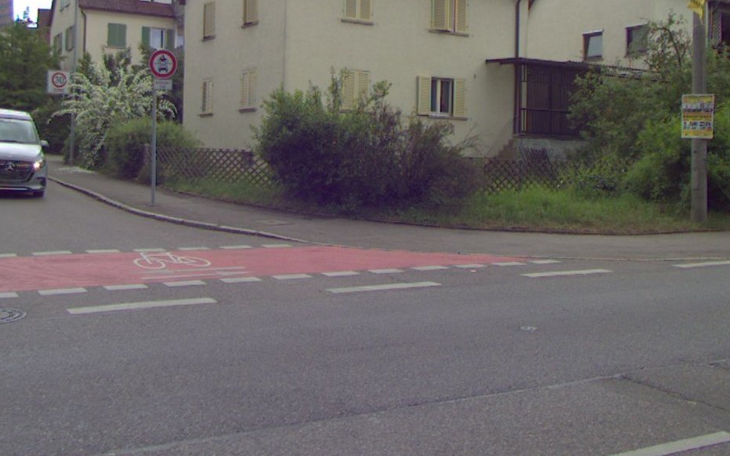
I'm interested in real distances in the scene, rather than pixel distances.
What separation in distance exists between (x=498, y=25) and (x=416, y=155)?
14521 millimetres

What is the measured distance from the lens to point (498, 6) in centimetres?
2892

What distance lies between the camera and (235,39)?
26.7 meters

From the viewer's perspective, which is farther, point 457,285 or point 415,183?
point 415,183

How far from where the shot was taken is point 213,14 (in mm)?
28383

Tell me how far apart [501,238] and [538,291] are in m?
4.86

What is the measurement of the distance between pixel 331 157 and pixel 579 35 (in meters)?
25.7

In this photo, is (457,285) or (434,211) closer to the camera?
(457,285)

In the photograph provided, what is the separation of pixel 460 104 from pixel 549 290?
796 inches

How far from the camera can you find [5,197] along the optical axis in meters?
15.8

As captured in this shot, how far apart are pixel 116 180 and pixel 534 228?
10.7m

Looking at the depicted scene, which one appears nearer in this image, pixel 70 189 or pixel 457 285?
pixel 457 285

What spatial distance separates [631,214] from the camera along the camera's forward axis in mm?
15983

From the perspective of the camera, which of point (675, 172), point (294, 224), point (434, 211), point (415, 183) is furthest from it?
point (675, 172)

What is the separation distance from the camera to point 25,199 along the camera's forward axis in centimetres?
1535

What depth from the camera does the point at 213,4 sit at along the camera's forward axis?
2833 cm

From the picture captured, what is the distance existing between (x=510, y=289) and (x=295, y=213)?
6.70 metres

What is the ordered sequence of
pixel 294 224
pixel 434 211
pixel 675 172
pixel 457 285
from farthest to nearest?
pixel 675 172
pixel 434 211
pixel 294 224
pixel 457 285

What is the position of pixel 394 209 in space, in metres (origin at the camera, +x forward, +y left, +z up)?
(15.14, -0.52, 0.35)

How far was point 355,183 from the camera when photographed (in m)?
16.4

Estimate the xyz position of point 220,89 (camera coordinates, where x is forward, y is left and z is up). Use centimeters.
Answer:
(2790, 536, 490)

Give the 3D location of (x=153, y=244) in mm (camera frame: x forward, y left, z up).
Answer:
(10886, 3016, -241)

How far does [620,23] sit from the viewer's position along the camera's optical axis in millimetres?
36091
